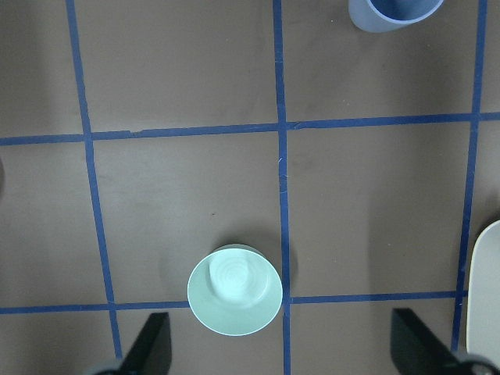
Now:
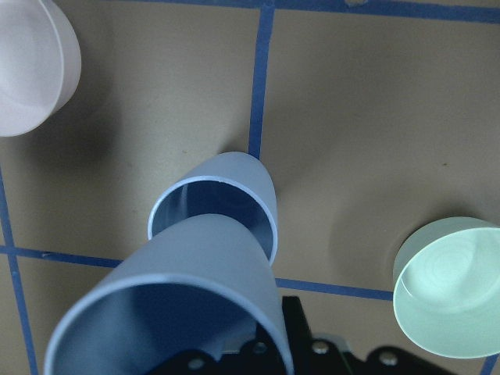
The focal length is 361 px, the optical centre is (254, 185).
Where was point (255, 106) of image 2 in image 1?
[94, 194]
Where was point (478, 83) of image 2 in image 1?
[216, 166]
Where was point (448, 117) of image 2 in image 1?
[206, 187]
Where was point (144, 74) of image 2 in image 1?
[24, 184]
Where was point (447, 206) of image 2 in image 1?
[223, 239]
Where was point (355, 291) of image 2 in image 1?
[184, 303]
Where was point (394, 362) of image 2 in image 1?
on the gripper
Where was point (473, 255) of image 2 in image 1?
[248, 267]
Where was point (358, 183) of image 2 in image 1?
[167, 232]
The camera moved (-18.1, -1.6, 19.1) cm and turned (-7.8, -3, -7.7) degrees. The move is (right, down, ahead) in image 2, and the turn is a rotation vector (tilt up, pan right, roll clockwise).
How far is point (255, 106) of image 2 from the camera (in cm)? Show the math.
Match in image 1: (94, 194)
Lens distortion: small
Without the rotation = (94, 194) rotated by (7.8, 3, 7.7) degrees = (118, 125)
Shift in x = 118 − 255 = -137 px
Pixels from centre = 118 − 254 = -136 px
Depth = (focal length × move right − pixels from centre × move ahead) / shift = (361 × (-18.1) − (-136) × 19.1) / (-137) = (-6534.1 − (-2597.6)) / (-137) = -3936.5 / (-137) = 28.7 cm
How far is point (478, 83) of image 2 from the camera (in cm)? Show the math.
Match in image 1: (216, 166)
Lens distortion: small
Without the rotation = (216, 166) rotated by (7.8, 3, 7.7) degrees = (241, 113)
Shift in x = 241 − 478 = -237 px
Pixels from centre = 241 − 254 = -13 px
Depth = (focal length × move right − pixels from centre × move ahead) / shift = (361 × (-18.1) − (-13) × 19.1) / (-237) = (-6534.1 − (-248.3)) / (-237) = -6285.8 / (-237) = 26.5 cm
